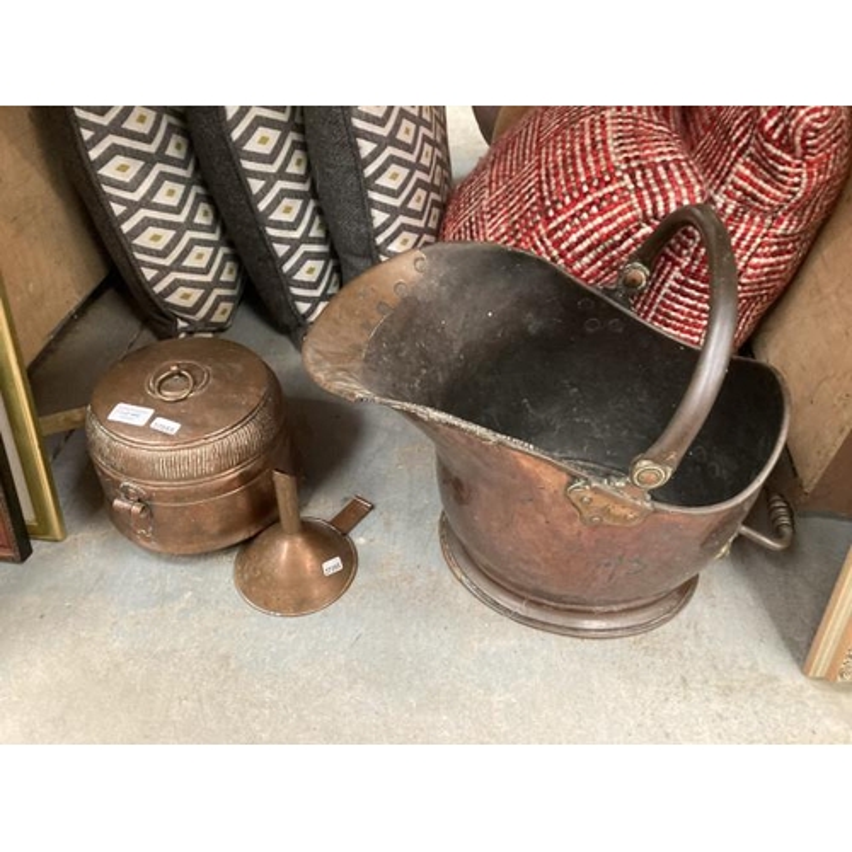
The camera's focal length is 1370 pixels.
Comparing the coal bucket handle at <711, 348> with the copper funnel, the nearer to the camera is the coal bucket handle.
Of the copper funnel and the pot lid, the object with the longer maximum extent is the pot lid.
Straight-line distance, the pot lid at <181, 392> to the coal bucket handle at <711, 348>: 0.5 m.
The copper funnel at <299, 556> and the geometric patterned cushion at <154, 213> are 0.4 m apart.
